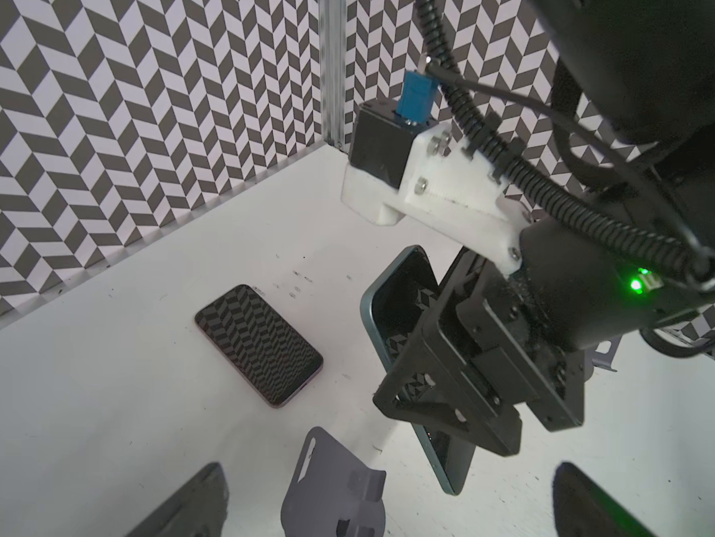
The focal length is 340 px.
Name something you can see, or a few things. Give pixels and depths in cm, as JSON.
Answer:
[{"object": "grey phone stand", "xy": [333, 495], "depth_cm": 22.6}, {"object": "flat phone", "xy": [260, 344], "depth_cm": 38.5}]

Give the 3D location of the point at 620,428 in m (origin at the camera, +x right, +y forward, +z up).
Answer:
(0.292, 0.349, -0.164)

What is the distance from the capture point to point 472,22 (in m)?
0.463

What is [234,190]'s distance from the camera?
1.908ft

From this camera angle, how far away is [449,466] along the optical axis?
0.692 feet

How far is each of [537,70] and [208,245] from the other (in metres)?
0.491

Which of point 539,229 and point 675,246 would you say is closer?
point 675,246

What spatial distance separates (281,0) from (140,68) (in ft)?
0.718

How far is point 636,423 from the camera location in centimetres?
35.3

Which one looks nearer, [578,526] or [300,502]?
[578,526]

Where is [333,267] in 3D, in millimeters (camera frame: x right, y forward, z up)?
(-28, 474, -2)

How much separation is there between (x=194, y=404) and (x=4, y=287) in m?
0.254

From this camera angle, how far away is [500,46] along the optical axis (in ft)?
1.498

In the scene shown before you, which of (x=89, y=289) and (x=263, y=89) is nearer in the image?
(x=89, y=289)

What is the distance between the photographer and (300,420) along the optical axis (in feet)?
1.117

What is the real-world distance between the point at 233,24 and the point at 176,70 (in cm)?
9.6

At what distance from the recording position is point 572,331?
0.132 m

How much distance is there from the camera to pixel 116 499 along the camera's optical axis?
29.4cm
